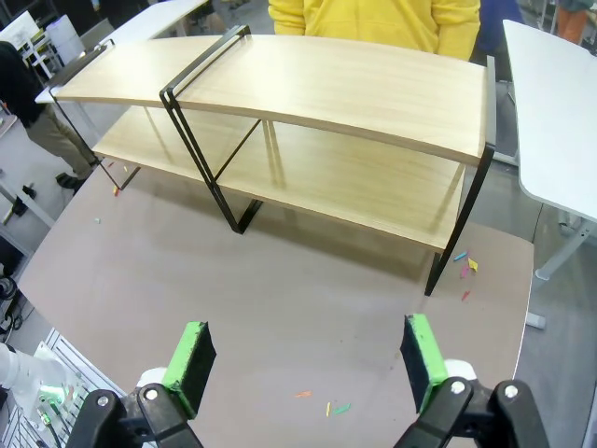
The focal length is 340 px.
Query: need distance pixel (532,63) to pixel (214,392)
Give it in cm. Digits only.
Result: 130.7
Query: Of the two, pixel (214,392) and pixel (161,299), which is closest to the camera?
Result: pixel (214,392)
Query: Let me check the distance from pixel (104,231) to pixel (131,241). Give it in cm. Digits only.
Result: 11.1
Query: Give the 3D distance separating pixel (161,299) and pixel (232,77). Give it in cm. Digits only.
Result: 44.3
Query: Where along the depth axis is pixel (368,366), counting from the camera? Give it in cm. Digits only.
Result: 50.9
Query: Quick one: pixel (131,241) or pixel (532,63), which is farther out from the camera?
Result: pixel (532,63)
